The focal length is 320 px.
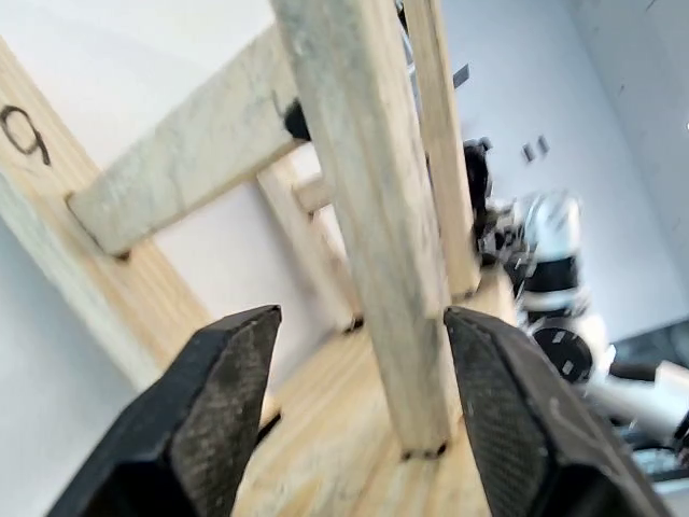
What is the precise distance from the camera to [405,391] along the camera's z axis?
0.329 ft

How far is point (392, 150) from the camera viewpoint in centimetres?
8.0

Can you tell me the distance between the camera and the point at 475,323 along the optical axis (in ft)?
0.251

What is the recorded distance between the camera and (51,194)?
5.02 inches

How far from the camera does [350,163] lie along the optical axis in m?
0.083

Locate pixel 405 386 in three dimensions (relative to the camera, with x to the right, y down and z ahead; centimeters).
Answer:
(1.6, 3.1, 10.0)

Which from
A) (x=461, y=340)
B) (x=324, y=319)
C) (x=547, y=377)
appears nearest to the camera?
(x=547, y=377)

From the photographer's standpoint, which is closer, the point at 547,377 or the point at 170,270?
the point at 547,377

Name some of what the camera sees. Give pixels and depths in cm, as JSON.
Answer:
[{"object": "crossbar", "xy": [178, 171], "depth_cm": 11.8}]

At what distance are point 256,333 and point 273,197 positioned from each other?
239 mm

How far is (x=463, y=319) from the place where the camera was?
0.260 ft

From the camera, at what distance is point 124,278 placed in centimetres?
13.3

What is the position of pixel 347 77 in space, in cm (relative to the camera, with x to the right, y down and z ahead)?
(-0.2, -4.9, 7.7)

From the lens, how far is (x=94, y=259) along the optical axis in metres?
0.128

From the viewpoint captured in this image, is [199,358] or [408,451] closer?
[199,358]

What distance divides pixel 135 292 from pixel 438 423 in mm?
127

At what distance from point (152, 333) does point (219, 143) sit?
0.258 ft

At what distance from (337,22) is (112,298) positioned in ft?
0.403
